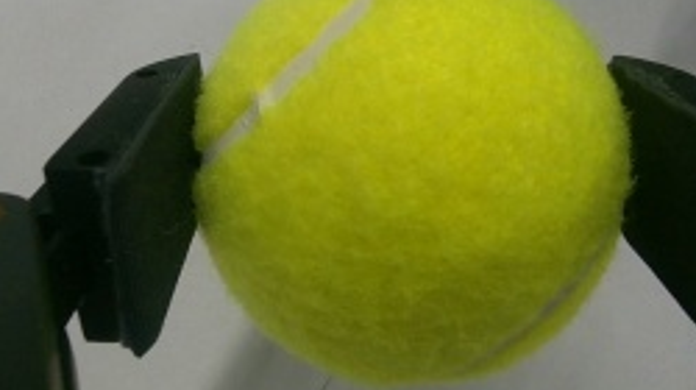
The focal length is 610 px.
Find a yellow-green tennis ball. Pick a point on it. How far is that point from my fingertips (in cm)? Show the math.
Where the fingertips would meet: at (391, 124), depth ≈ 10.8 cm
Yellow-green tennis ball: at (410, 185), depth ≈ 7.9 cm
Forward = object depth - fingertip depth = 7.9 - 10.8 = -2.9 cm
Right of the fingertips ≈ 0.1 cm
Down from the fingertips ≈ 0.9 cm
Distance = √(forward² + right² + down²) = √((-2.9)² + 0.1² + 0.9²) = 3.0 cm
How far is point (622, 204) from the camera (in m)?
0.094
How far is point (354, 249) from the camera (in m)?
0.082
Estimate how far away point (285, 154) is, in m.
0.084
